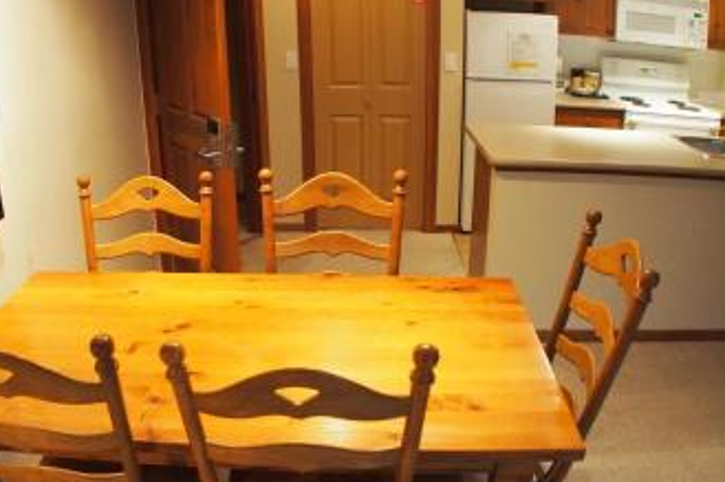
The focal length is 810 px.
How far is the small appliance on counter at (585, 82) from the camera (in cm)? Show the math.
Edges: (566, 84), (602, 84)
Physical size ≈ 25.0 cm
Size in pixels = 602 - 566 = 36 px
Depth = focal length · physical size / size in pixels = 810 · 25.0 / 36 = 562.5 cm
